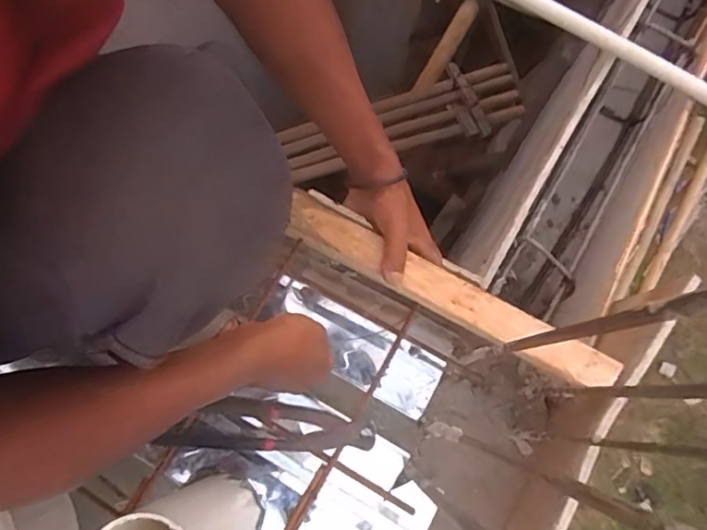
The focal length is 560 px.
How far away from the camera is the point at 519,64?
2.614 metres

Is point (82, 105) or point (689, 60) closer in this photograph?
point (82, 105)

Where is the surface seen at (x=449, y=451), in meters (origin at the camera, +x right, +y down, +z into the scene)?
(0.102, 0.198, 0.607)

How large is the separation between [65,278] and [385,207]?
1.120 ft

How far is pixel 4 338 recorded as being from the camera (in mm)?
288

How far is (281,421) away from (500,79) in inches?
100.48

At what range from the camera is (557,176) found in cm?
74.9

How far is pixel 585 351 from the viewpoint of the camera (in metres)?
0.531

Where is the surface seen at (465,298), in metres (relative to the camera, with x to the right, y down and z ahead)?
(0.107, 0.032, 0.538)

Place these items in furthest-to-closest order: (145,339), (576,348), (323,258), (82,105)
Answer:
(323,258), (576,348), (145,339), (82,105)

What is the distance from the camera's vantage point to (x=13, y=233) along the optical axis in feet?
0.729

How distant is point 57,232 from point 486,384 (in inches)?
20.32

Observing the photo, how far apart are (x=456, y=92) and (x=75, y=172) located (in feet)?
8.062

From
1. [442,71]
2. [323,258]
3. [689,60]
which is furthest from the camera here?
[442,71]

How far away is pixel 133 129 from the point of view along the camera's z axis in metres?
0.221

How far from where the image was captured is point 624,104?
1.023 meters

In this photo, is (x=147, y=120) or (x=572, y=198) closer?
(x=147, y=120)

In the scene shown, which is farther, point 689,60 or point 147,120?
point 689,60

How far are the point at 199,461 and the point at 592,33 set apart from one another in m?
0.699

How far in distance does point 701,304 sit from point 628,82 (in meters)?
0.972

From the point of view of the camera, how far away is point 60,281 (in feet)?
0.785

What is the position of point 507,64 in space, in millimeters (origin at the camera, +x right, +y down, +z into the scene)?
(727, -952, 2649)

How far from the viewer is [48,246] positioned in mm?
226
